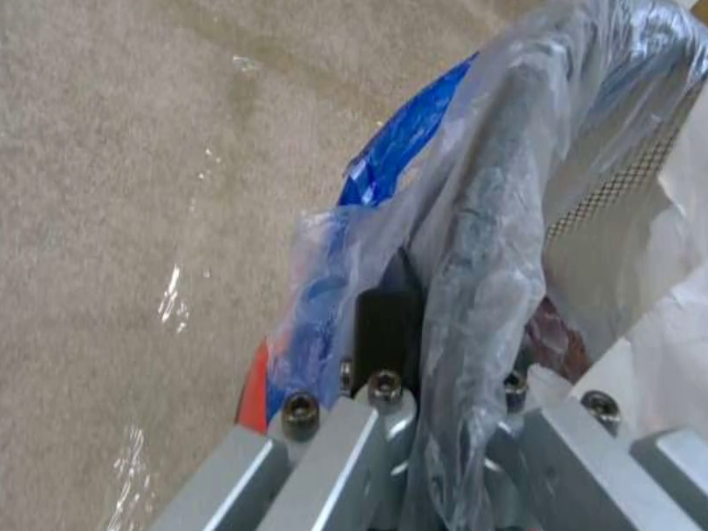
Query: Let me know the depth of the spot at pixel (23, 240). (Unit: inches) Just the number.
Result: 18.6
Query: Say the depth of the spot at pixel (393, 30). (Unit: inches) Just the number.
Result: 32.8
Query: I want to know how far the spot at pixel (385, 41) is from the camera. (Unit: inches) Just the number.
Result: 32.1
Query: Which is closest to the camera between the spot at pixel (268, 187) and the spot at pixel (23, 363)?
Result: spot at pixel (23, 363)
